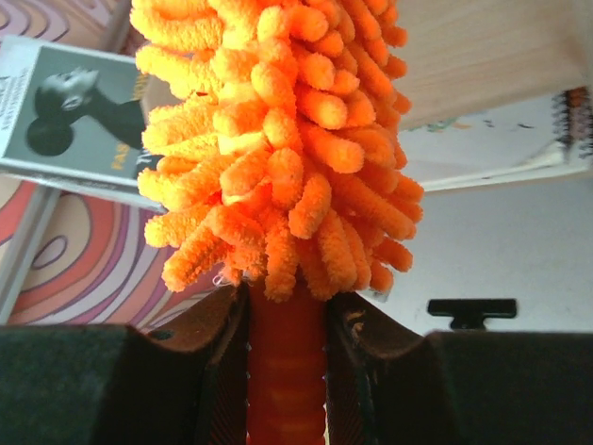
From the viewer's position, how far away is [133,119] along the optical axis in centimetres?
46.3

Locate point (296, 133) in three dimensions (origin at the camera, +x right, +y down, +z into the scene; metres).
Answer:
(0.000, -0.023, 0.095)

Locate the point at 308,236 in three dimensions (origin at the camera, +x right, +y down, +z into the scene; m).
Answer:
(0.003, 0.003, 0.095)

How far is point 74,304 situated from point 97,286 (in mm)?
44

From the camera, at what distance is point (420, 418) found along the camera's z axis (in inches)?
1.67

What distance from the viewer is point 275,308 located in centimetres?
10.3

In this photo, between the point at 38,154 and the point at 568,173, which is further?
the point at 38,154

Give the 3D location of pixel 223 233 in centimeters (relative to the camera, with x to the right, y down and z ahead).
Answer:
(-1.8, 0.3, 9.1)

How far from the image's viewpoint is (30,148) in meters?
0.445

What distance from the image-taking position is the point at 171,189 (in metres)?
0.096

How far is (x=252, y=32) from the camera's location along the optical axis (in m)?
0.094

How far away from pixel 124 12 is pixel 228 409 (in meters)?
0.763

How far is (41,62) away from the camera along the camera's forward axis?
469mm

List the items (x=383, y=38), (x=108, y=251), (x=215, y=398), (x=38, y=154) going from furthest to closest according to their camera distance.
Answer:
(x=108, y=251) > (x=38, y=154) > (x=383, y=38) > (x=215, y=398)

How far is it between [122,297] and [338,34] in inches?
25.82

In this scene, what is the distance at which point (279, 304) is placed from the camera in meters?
0.103

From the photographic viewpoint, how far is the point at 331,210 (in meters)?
0.103

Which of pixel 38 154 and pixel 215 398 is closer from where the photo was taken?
pixel 215 398

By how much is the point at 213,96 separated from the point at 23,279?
574mm

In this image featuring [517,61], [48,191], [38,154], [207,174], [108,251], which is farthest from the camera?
[108,251]

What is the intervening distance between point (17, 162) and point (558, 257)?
24.83 inches

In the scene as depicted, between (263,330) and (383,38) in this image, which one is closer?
(263,330)

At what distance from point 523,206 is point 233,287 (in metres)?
0.446
